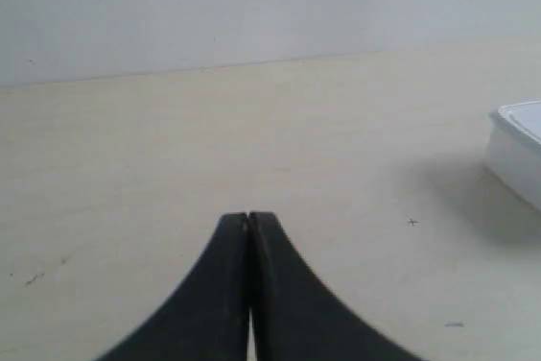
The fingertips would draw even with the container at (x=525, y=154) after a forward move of 0.317 meters.
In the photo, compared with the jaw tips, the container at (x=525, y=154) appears higher.
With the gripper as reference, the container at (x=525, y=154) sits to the right.
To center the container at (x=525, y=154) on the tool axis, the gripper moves 0.269 meters to the right and 0.117 meters down.
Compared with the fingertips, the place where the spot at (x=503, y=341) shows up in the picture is lower.
